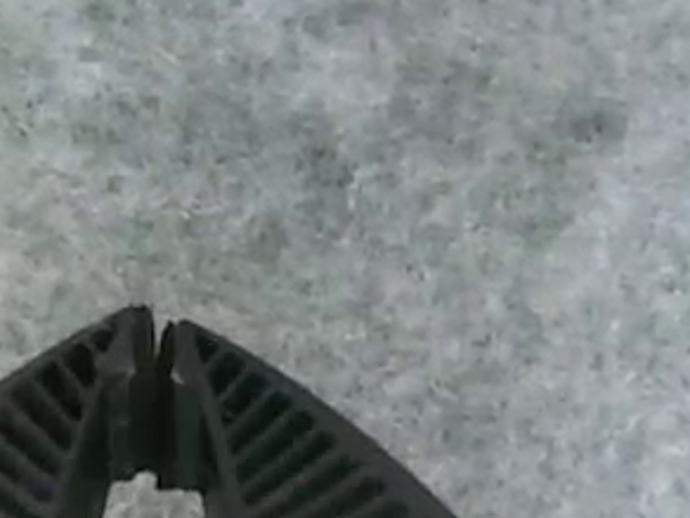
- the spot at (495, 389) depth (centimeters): 15.8
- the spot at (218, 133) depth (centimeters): 14.3
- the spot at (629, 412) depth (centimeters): 16.3
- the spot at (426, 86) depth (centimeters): 14.9
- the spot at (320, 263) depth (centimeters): 14.9
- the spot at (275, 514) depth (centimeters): 10.1
